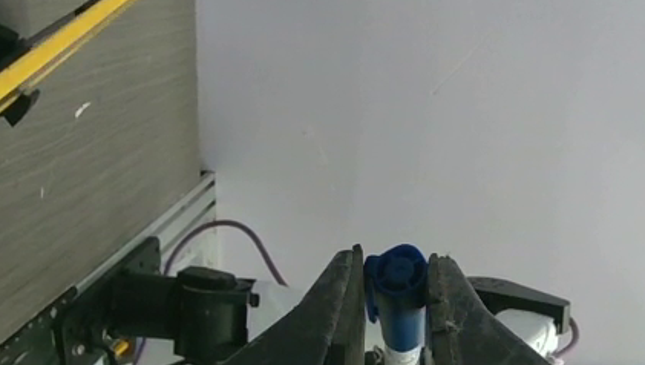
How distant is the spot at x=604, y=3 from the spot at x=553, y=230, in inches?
12.1 inches.
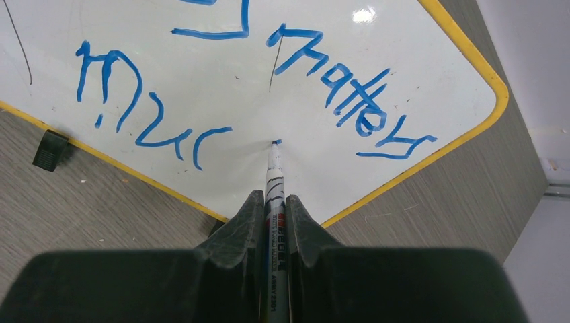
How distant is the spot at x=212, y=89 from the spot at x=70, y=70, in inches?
3.2 inches.
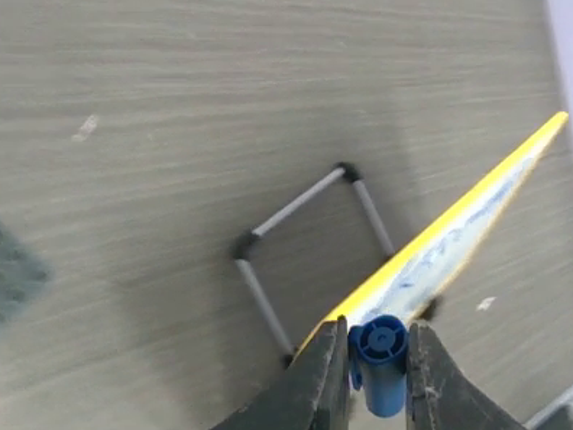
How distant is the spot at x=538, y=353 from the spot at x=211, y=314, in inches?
17.8 inches.
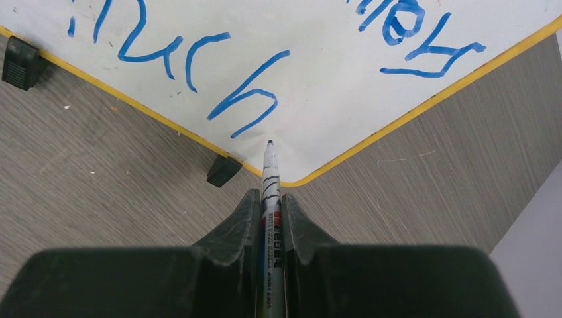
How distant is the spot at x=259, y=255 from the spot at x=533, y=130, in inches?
21.3 inches.
